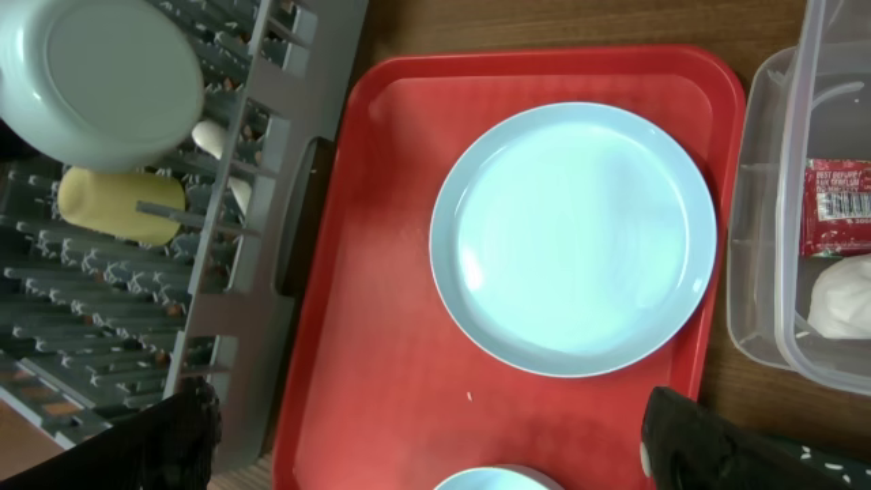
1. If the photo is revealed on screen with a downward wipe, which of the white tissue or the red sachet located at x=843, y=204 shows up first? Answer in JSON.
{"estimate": "the red sachet"}
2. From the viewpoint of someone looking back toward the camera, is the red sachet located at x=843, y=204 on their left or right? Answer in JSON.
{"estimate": "left"}
